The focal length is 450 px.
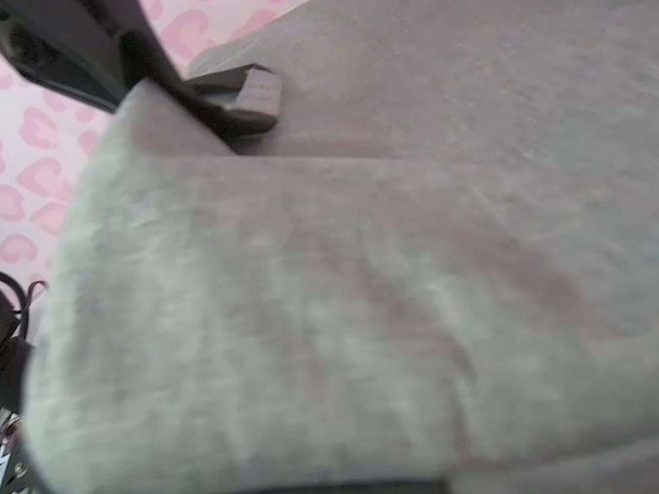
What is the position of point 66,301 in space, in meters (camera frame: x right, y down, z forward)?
(-0.039, 0.008, 0.062)

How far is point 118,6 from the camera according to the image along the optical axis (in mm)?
133

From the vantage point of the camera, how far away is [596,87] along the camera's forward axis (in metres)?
0.112

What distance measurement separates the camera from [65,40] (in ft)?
0.416

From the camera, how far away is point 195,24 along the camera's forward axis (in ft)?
2.051

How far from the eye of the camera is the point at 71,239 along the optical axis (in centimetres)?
7.0

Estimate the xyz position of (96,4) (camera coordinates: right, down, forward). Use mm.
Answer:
(-71, -69, 132)

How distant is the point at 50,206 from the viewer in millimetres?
670

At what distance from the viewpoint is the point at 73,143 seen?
64.1 centimetres

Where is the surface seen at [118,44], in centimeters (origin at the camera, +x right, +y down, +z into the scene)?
(-6.5, -5.8, 13.3)

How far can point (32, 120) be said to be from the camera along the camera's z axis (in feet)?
2.004

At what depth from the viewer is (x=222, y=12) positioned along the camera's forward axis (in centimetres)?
62.9
